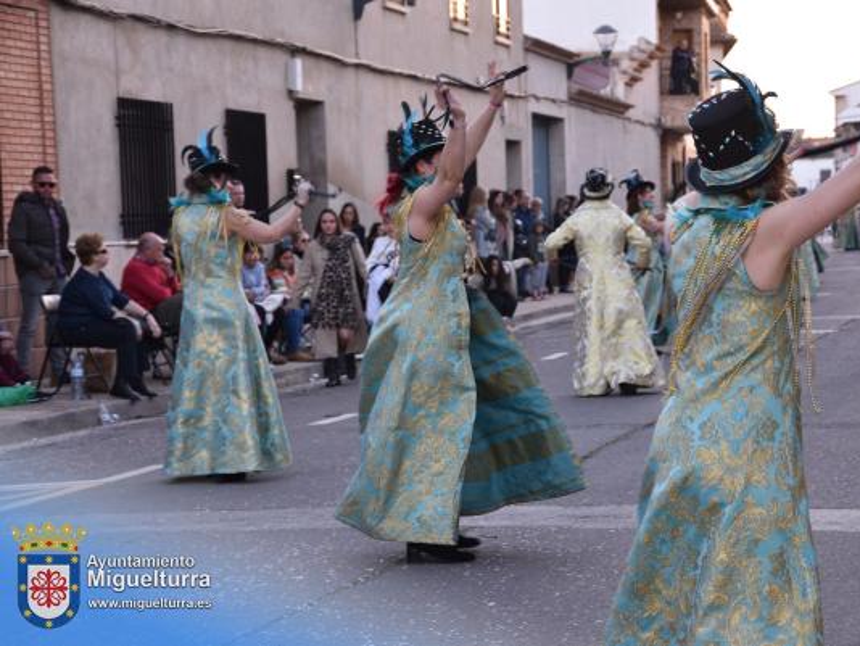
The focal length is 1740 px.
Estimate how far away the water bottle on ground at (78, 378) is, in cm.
1430.5
